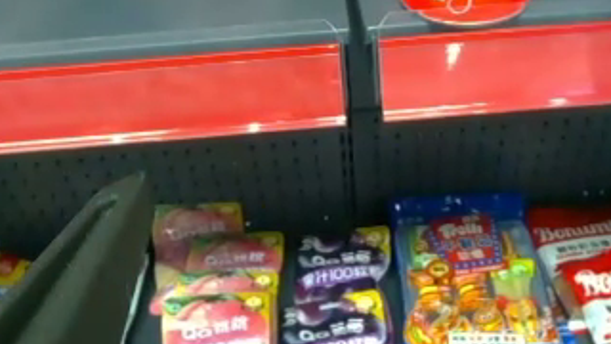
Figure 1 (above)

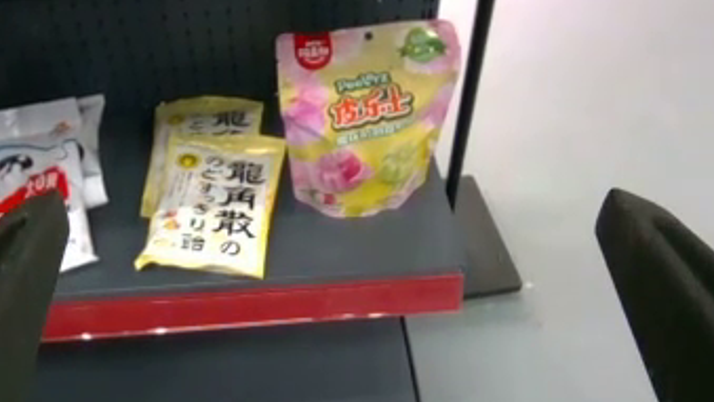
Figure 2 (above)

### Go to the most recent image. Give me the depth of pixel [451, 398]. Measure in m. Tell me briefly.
1.177m, roughly.

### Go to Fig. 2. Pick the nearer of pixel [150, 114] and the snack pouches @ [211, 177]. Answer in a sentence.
It looks like the snack pouches @ [211, 177] is nearer.

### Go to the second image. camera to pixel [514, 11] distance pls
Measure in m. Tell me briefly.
Depth: 1.865m.

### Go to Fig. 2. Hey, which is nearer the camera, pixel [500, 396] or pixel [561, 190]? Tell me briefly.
Pixel [500, 396].

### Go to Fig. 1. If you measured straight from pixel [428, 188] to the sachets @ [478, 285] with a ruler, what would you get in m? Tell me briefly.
About 0.155m, straight-line.

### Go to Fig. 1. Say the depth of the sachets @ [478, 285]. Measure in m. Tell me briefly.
About 0.643m.

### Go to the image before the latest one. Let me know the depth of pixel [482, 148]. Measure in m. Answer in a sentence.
It's roughly 0.723m from the lens.

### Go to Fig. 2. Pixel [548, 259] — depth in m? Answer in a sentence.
It's roughly 1.391m from the lens.

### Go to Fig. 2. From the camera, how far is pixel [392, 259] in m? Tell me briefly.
0.724m, roughly.

